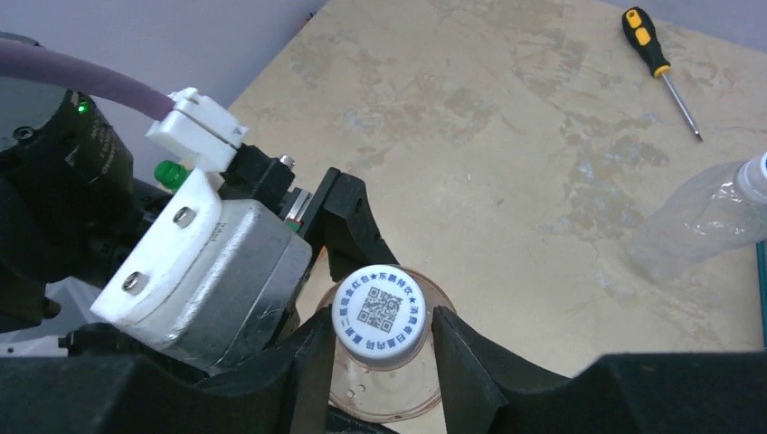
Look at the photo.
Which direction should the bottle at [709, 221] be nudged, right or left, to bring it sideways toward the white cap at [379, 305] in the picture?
left
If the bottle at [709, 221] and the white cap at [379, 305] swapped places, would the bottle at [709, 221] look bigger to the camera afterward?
yes
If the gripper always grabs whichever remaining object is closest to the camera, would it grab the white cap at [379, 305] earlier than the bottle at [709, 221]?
yes
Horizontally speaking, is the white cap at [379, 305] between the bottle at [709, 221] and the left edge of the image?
yes
